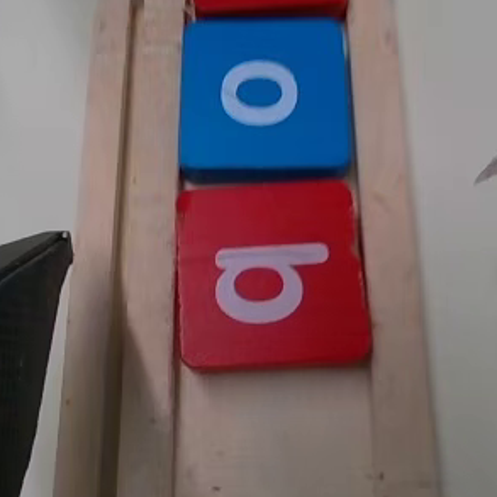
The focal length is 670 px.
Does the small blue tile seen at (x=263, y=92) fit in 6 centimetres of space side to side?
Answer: yes
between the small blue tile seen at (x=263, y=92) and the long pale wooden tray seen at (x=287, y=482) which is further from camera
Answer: the small blue tile
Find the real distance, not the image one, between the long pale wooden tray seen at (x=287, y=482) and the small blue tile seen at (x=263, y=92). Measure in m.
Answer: 0.071 metres
